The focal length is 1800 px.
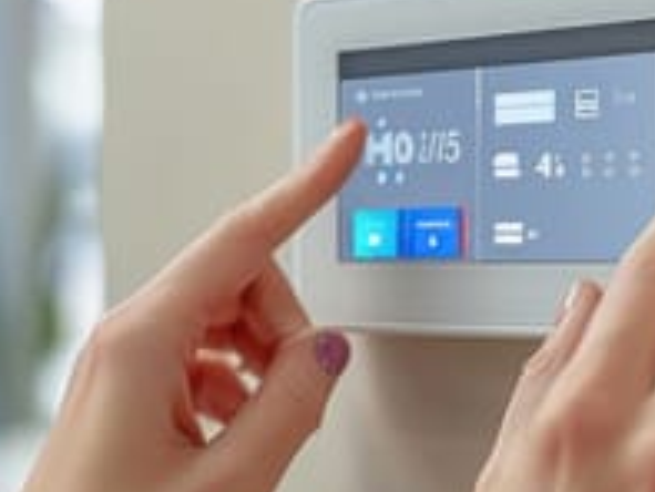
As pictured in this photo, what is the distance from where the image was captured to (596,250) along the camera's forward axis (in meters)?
0.59

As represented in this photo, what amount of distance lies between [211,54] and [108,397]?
211 millimetres

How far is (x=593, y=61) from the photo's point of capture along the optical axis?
595 millimetres

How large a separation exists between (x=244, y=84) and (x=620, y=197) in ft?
0.79

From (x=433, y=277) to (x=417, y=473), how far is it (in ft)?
0.30

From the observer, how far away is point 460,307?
2.10 feet

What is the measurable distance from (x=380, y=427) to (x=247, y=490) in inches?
3.2

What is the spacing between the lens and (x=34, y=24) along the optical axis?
6.12m

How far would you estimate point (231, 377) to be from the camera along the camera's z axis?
27.5 inches

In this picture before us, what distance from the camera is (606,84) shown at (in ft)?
1.93

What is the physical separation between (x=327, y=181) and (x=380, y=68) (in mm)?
61

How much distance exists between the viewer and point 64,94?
20.0 ft

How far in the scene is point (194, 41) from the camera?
80cm

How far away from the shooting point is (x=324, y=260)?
0.70 metres

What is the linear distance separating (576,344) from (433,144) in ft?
0.50

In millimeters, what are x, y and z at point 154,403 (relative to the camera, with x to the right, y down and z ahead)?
(-60, 55, 637)

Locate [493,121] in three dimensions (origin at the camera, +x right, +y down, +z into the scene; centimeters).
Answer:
(6, -4, 63)

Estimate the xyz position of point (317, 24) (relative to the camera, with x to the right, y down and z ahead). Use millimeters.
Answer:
(-3, -85, 702)
